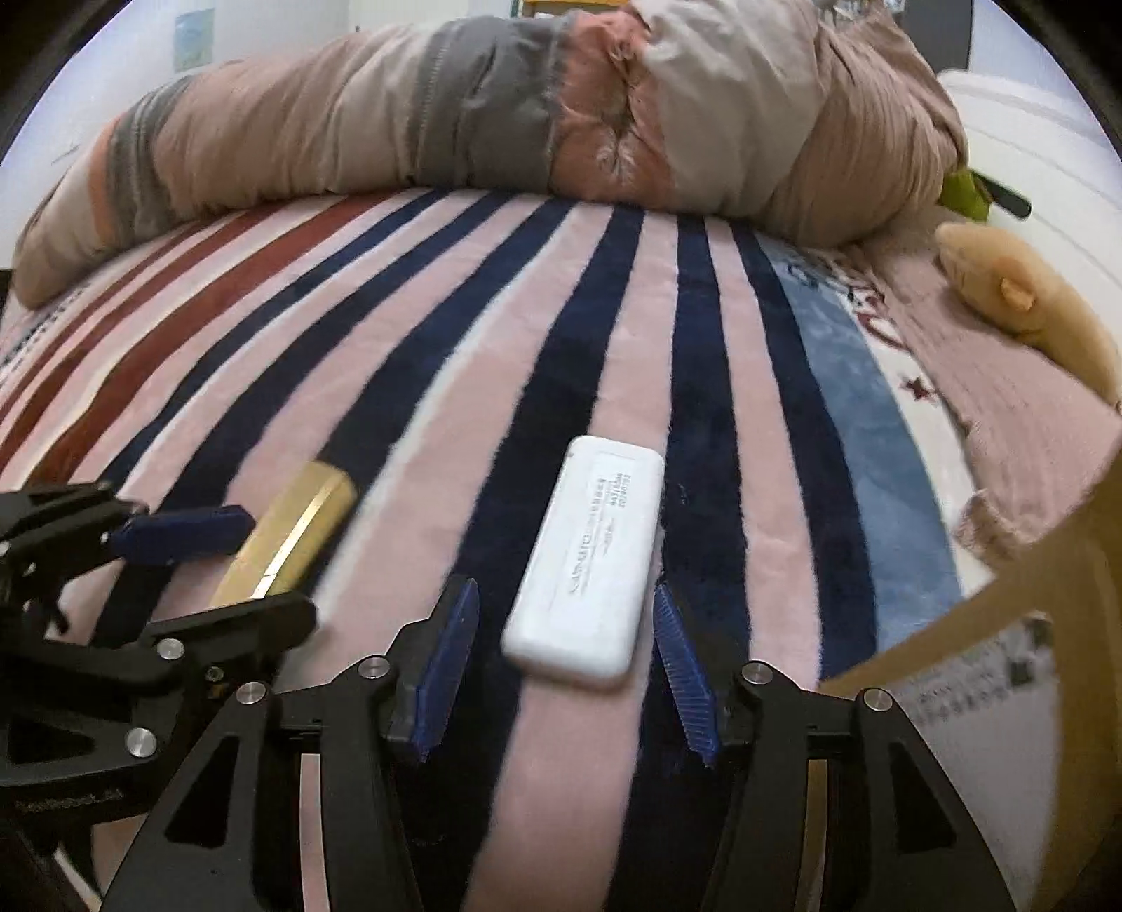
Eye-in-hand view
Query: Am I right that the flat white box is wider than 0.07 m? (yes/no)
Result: no
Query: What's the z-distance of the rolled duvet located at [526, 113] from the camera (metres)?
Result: 0.307 m
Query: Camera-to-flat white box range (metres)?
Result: 0.125 m
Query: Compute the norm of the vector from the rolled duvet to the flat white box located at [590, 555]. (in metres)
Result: 0.420 m
